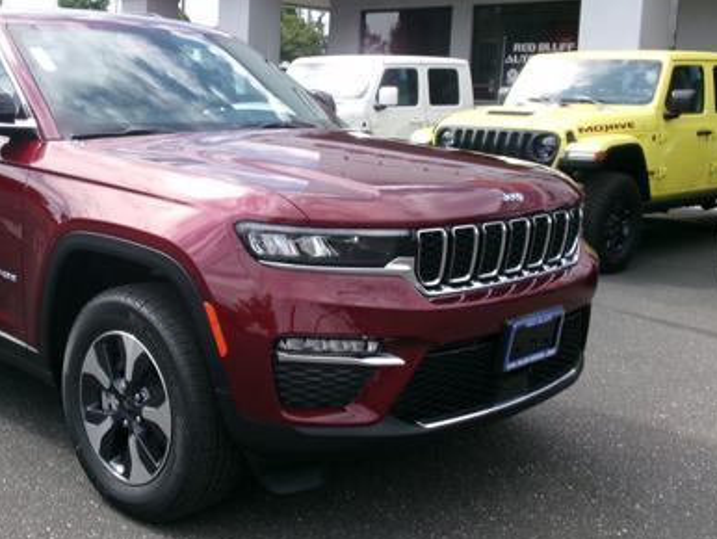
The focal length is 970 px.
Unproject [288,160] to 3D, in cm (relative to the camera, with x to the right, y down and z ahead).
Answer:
(-24, -38, 333)

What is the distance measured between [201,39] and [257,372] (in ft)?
7.14

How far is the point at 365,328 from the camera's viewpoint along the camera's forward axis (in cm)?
284

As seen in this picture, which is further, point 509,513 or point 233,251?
point 509,513

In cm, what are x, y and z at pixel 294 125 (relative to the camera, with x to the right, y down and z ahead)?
(-28, -64, 424)

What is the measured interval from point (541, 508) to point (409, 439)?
2.78 feet

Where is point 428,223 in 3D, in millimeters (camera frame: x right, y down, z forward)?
(206, -137, 2929)

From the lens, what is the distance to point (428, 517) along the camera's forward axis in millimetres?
3435

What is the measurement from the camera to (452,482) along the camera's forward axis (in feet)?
12.3

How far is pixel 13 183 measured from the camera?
355 cm

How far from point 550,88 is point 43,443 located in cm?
677

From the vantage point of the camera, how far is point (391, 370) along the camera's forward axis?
2885 millimetres

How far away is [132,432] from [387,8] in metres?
18.6

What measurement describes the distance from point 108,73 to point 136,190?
944mm

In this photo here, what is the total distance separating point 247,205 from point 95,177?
0.71 meters

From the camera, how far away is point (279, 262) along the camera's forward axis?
2827mm

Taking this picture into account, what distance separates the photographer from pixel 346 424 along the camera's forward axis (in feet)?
9.47

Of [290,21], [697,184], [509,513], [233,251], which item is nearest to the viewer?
[233,251]

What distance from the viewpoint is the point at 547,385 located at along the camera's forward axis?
3527 millimetres

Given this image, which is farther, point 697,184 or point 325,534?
point 697,184

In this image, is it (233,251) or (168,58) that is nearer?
(233,251)

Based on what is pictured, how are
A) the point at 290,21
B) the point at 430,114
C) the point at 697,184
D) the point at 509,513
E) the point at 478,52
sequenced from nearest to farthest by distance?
1. the point at 509,513
2. the point at 697,184
3. the point at 430,114
4. the point at 478,52
5. the point at 290,21

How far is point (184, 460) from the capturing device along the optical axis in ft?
9.89
